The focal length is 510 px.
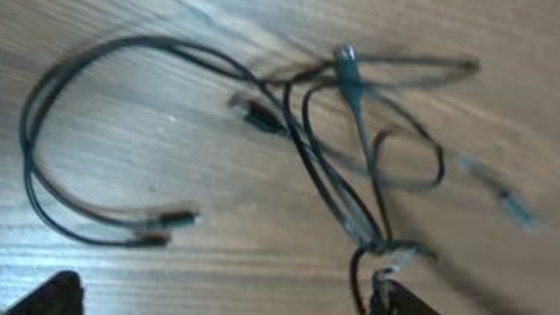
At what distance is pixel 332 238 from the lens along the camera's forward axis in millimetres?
439

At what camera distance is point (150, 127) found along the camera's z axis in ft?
1.16

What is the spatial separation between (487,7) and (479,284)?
0.27m

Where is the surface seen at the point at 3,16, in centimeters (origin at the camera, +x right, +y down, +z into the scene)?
(-17.1, -8.7, 29.5)

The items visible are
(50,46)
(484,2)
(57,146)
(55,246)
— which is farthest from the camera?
(484,2)

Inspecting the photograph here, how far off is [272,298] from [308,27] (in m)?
0.23

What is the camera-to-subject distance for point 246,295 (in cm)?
43.0

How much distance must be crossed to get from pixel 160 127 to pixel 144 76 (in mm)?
39

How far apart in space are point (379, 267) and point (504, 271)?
0.14m

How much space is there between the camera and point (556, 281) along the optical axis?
1.818 feet

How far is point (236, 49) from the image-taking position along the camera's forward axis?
1.163 feet

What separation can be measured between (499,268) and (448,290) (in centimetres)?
5.8

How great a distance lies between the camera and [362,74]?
0.40m

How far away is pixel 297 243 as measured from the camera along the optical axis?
429 mm

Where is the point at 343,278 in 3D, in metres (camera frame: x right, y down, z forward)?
(0.054, 0.104, 0.458)

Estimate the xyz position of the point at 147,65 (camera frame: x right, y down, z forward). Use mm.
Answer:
(-90, -63, 336)

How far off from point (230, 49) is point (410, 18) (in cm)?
14.4

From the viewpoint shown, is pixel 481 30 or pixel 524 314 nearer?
pixel 481 30

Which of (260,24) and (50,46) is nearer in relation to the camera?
(50,46)

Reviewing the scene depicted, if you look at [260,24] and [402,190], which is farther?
[402,190]

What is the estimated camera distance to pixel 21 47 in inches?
12.00

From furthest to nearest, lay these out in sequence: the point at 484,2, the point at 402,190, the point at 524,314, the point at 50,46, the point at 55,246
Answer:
the point at 524,314 > the point at 402,190 > the point at 484,2 > the point at 55,246 > the point at 50,46

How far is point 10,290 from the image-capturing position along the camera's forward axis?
358 millimetres
